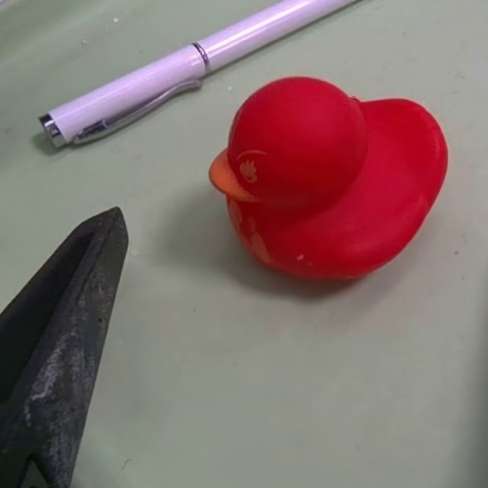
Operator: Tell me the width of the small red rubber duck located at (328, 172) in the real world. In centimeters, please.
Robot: That'd be about 4.7 centimeters.
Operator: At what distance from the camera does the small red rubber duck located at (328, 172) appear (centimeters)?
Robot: Roughly 10.9 centimeters from the viewpoint.
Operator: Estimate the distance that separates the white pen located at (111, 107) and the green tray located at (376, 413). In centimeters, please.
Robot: Roughly 10.3 centimeters.
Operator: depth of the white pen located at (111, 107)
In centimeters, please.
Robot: Roughly 15.3 centimeters from the viewpoint.
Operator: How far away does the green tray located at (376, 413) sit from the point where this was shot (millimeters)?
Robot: 119 millimeters.
